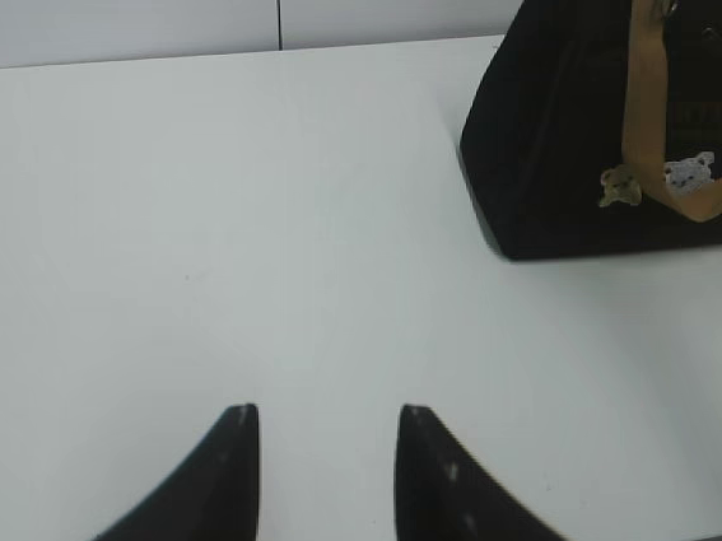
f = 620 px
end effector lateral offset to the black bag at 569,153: 0.154m to the right
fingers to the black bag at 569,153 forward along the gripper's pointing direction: 0.298m
